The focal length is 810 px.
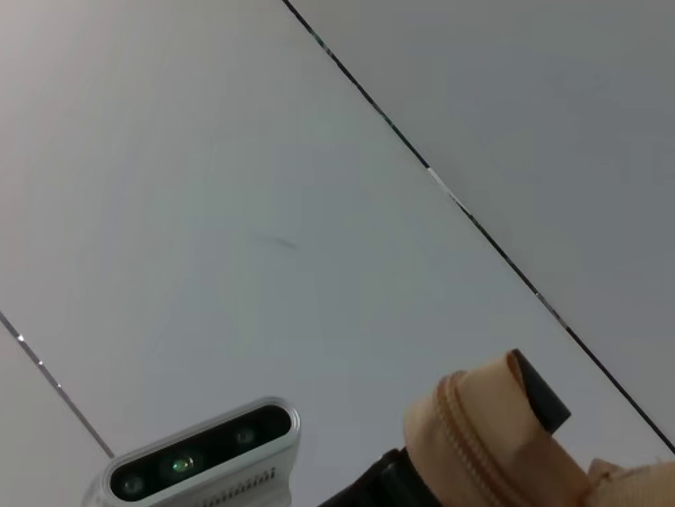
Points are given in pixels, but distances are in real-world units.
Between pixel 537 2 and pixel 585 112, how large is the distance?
8.9 cm

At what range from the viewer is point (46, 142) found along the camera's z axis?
76.8 centimetres

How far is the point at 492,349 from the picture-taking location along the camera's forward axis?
775 mm

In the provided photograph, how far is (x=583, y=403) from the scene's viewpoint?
775 mm

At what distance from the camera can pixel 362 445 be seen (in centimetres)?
73.9

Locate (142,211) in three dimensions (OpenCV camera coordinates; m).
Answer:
(-0.180, -0.039, 0.763)

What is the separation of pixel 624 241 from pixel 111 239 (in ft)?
1.468

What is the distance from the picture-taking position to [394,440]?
743 mm

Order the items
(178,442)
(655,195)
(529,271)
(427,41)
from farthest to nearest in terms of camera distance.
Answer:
(529,271), (427,41), (655,195), (178,442)

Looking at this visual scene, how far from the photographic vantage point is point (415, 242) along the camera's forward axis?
0.790 metres

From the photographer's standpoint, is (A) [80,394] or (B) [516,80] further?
(A) [80,394]

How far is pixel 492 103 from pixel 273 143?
0.746 ft

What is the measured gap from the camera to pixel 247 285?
760mm

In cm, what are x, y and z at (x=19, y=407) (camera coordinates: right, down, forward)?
(-26.9, 13.1, 71.1)

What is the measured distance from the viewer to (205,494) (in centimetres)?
33.8

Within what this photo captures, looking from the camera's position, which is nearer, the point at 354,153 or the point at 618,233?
the point at 618,233

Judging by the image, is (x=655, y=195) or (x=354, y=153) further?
(x=354, y=153)

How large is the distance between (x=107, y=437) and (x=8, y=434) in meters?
0.079

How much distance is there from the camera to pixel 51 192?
2.484 ft

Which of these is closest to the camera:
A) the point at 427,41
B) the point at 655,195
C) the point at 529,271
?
the point at 655,195

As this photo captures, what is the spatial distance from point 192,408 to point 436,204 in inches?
11.84

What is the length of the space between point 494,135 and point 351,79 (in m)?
0.186

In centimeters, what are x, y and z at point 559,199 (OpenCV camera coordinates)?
(18.7, -4.6, 68.2)
